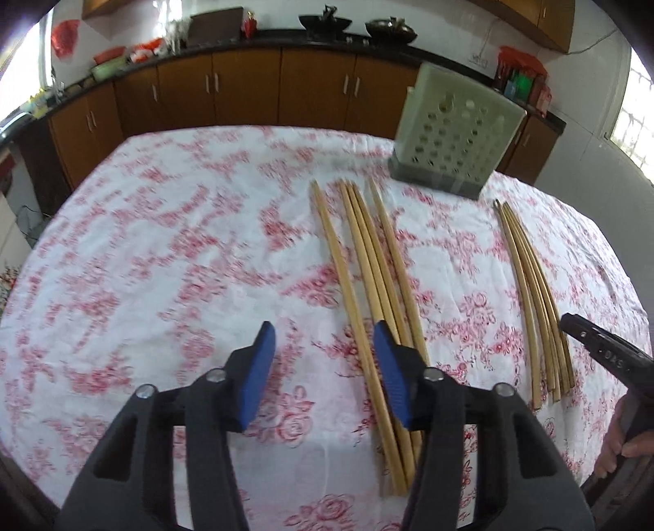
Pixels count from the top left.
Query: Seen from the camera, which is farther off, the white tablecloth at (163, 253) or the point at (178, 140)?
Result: The point at (178, 140), it's more distant.
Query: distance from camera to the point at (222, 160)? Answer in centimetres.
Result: Approximately 24.5 cm.
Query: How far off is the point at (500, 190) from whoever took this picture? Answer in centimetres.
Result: Roughly 30.2 cm from the viewpoint.
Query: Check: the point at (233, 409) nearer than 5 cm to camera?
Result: no
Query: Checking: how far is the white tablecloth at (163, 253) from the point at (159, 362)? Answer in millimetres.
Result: Around 84 mm.
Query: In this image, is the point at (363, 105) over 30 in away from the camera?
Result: yes
